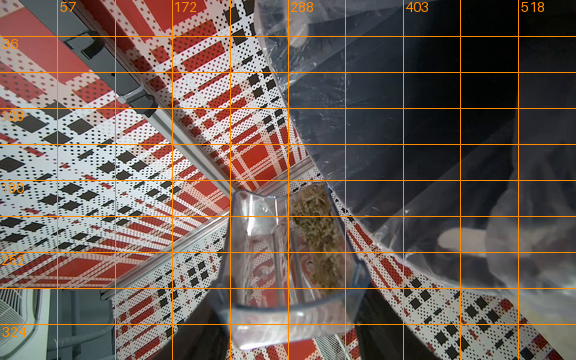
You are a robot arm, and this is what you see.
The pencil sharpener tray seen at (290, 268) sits 1.4 centimeters from the gripper's fingertips.
